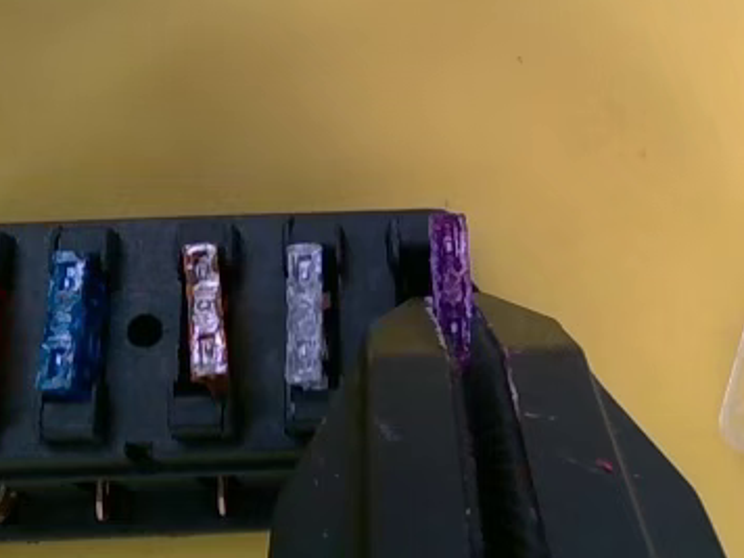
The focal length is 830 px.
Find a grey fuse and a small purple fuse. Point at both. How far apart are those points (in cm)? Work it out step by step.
Grey fuse: at (306, 339), depth ≈ 10.9 cm
Small purple fuse: at (450, 256), depth ≈ 10.8 cm
Difference in the image plane ≈ 2.2 cm
Depth difference = 10.9 - 10.8 = 0.1 cm
Distance = sqrt(difference in the image plane^2 + depth difference^2) = sqrt(2.2^2 + 0.1^2) = 2.2 cm
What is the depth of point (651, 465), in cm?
6.8
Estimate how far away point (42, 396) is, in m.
0.107
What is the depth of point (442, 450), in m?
0.066
